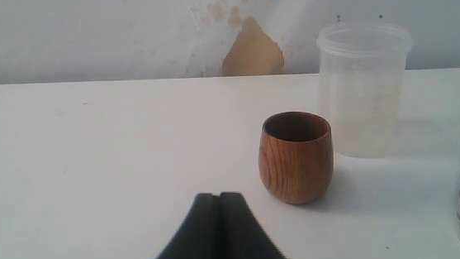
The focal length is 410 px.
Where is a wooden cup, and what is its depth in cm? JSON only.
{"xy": [296, 155], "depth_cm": 38.4}
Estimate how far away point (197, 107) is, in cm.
65.0
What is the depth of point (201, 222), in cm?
9.5
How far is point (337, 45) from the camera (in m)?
0.46
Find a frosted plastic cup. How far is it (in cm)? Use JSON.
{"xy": [362, 54], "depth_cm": 44.7}
